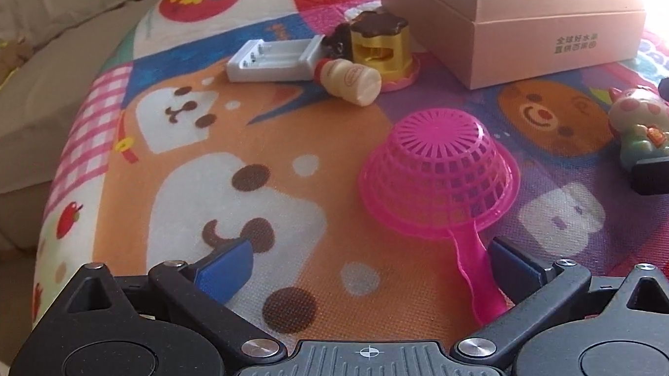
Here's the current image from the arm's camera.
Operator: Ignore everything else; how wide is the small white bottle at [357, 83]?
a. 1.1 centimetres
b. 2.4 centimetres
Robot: b
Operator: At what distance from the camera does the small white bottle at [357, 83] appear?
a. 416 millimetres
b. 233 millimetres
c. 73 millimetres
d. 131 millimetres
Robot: b
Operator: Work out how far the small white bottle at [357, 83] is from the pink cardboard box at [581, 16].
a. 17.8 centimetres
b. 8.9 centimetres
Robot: a
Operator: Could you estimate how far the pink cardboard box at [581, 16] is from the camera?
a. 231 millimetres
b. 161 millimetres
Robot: a
